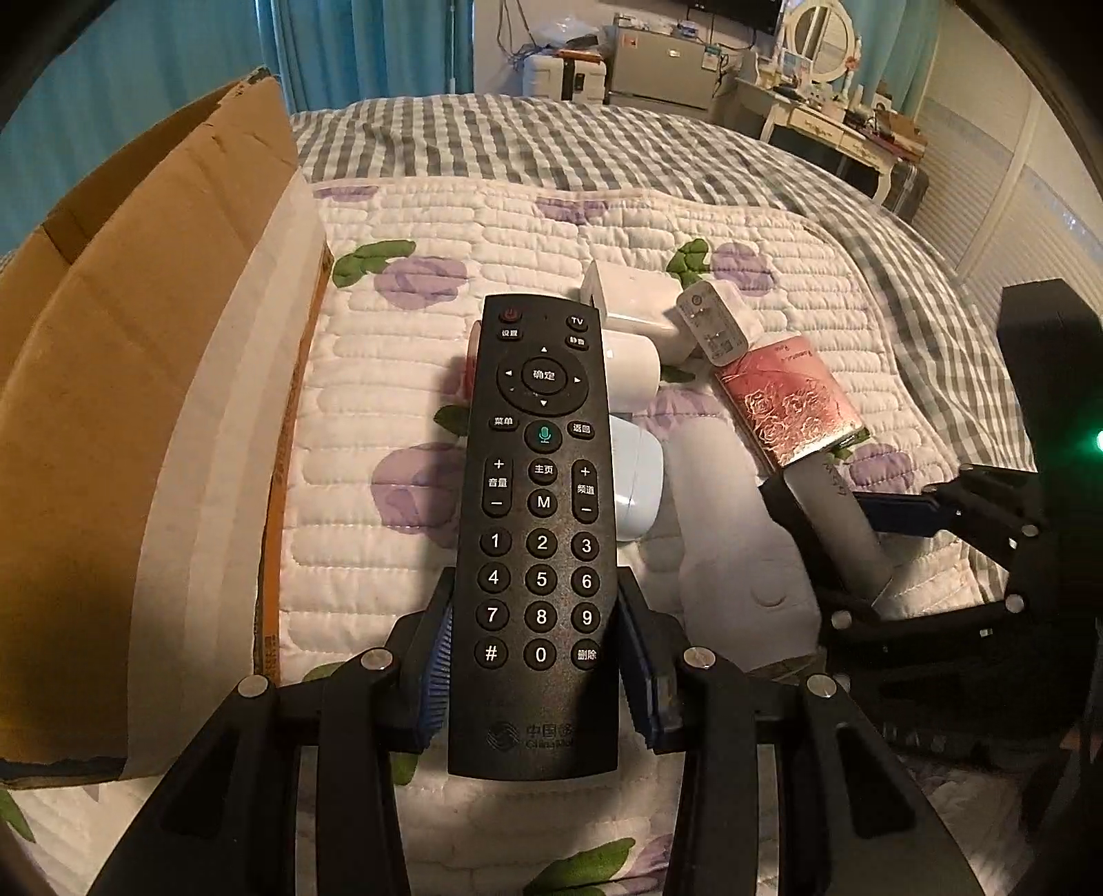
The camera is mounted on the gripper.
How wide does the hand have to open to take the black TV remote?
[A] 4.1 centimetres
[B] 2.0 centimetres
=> A
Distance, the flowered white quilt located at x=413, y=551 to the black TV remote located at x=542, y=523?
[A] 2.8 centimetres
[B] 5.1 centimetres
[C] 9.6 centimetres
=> B
